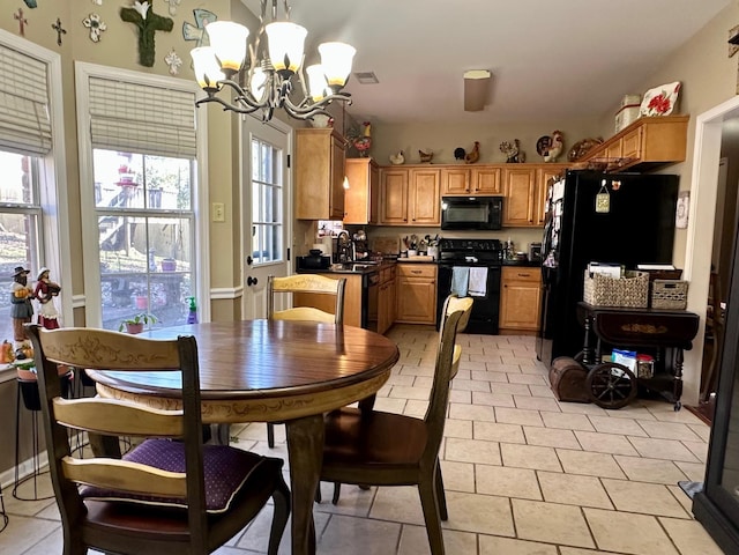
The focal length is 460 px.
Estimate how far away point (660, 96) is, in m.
3.525
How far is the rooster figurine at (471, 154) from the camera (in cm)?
602.7
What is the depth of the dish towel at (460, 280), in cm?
568.4
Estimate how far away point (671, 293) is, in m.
3.268
